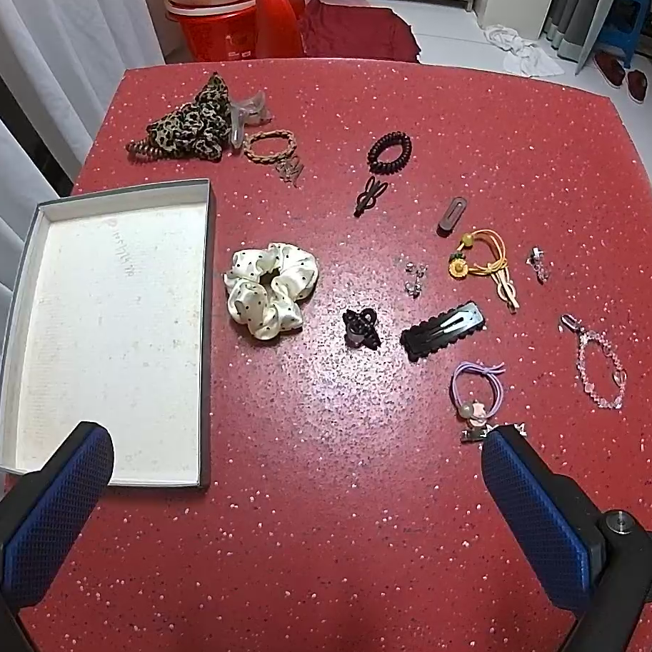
5 inches wide hole, the white dotted scrunchie pass or not
(Y/N) Y.
How far is the red bucket located at (x=220, y=32) located from the white tray located at (x=109, y=318), in inches? Number only. 43.2
Depth check: which is nearer the camera, the white dotted scrunchie or the red bucket? white dotted scrunchie
